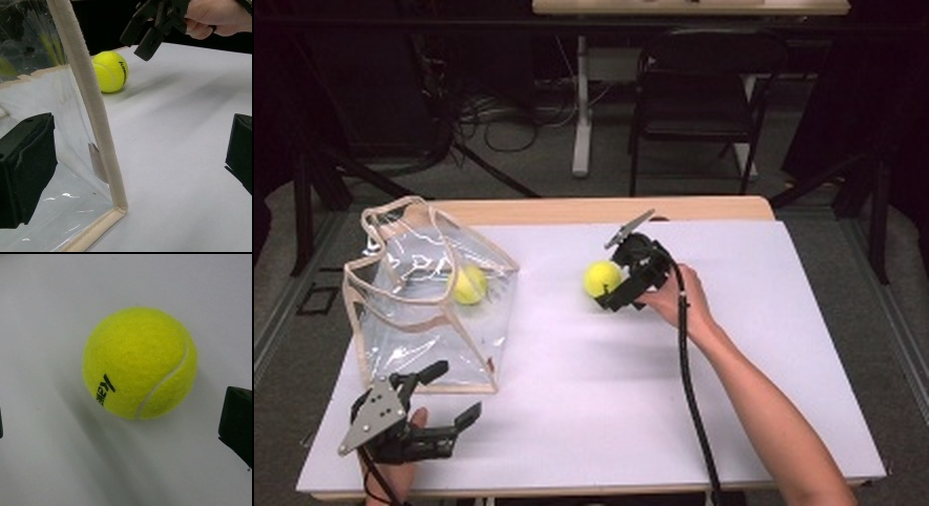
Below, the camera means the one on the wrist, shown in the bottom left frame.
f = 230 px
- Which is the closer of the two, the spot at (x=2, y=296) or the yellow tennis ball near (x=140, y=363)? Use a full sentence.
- When the spot at (x=2, y=296) and the yellow tennis ball near (x=140, y=363) are compared by distance to the camera, the closer is the yellow tennis ball near (x=140, y=363).
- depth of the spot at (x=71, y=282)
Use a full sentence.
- The estimated depth of the spot at (x=71, y=282) from the camera is 19.1 cm.
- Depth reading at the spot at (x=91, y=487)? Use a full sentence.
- From the viewpoint of this photo, the spot at (x=91, y=487) is 14.4 cm away.
